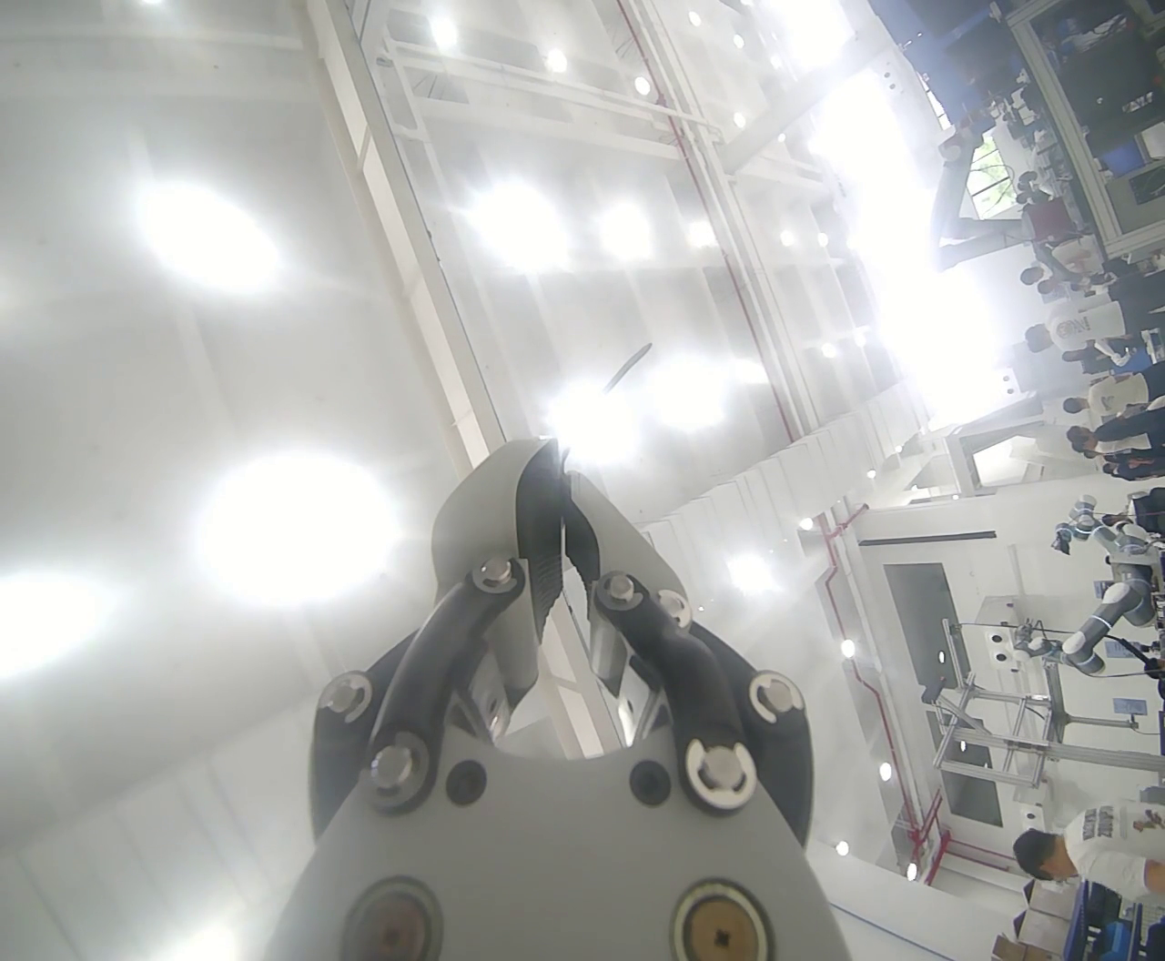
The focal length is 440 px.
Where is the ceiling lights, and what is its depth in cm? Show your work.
Position in the image: (204, 235)
Opposite edges: (148, 205), (268, 277)
Size in the image = √((268 - 148)² + (277 - 205)²) = 140 px
True size ≈ 127.7 cm
Distance from the camera = focal length × true size / size in the image = 440 × 127.7 / 140 = 401.3 cm
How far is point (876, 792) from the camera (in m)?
6.317
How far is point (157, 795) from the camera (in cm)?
370.8
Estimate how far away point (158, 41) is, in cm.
398.9
